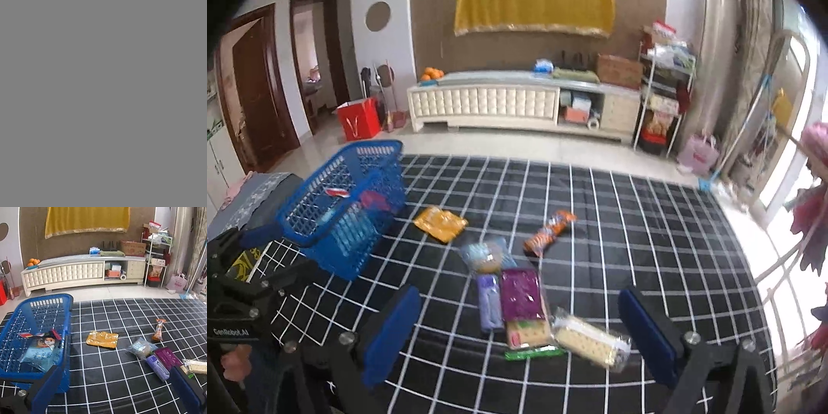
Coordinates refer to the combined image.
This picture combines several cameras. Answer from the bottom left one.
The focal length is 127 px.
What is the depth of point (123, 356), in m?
0.343
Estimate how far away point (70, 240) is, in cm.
137.3
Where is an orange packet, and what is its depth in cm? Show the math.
Pixel: (101, 339)
Edges: (87, 336), (117, 341)
Apparent span = √((117 - 87)² + (341 - 336)²) = 30 px
True span ≈ 9.2 cm
Depth = focal length · true span / apparent span = 127 · 9.2 / 30 = 38.9 cm
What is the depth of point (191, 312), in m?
0.544
